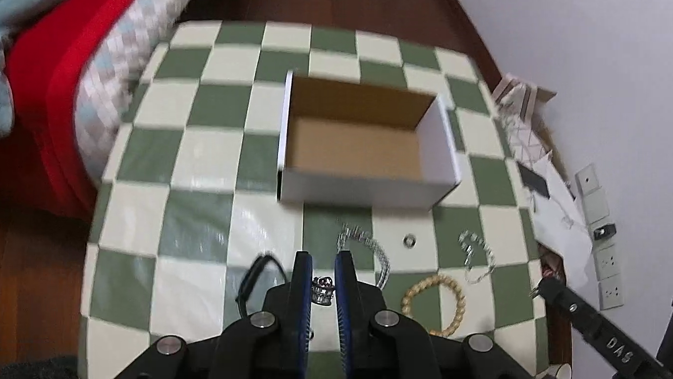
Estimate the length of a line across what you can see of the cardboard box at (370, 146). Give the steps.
True span ≈ 13.6 cm
Opposite edges: (366, 206), (375, 85)
Span in pixels = √((375 - 366)² + (206 - 85)²) = 121 px
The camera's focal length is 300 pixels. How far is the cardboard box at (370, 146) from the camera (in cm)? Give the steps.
Distance = focal length × true span / span in pixels = 300 × 13.6 / 121 = 33.7 cm
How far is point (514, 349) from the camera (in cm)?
27.2
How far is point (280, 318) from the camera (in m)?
0.076
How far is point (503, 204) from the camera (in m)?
0.362
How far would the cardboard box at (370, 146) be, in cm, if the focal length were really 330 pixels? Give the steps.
Distance = focal length × true span / span in pixels = 330 × 13.6 / 121 = 37.1 cm
